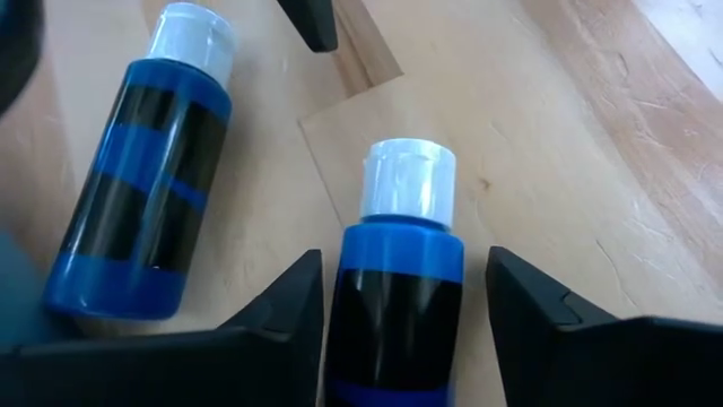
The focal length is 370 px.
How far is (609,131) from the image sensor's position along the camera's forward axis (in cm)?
12.3

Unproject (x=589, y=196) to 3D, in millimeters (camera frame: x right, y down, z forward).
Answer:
(73, -4, 118)

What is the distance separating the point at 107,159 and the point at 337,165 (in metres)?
0.069

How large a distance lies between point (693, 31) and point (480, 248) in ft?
0.367

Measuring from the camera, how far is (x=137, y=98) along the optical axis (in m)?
0.111

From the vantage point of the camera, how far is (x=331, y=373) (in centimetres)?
9.1

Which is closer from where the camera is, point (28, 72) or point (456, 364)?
point (456, 364)

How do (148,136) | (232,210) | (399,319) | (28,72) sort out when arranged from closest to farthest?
(399,319), (148,136), (232,210), (28,72)

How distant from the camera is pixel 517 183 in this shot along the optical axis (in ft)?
0.399

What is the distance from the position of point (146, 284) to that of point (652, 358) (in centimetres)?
11.5

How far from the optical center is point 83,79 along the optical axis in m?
0.152

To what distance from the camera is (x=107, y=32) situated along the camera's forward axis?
15.8cm

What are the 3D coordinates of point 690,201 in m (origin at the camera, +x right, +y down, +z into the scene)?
(0.103, -0.002, 0.115)

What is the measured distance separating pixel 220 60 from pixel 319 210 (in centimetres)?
6.3

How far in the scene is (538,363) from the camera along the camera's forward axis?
71 millimetres

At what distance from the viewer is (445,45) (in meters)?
0.139

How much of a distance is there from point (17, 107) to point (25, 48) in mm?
30

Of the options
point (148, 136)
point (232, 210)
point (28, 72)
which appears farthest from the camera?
point (28, 72)

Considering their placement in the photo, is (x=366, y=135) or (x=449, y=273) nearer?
(x=449, y=273)

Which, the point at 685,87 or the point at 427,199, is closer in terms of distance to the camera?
the point at 427,199

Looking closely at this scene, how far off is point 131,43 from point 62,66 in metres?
0.032

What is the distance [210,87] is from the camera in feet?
0.397

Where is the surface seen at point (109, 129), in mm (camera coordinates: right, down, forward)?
(-77, -23, 109)
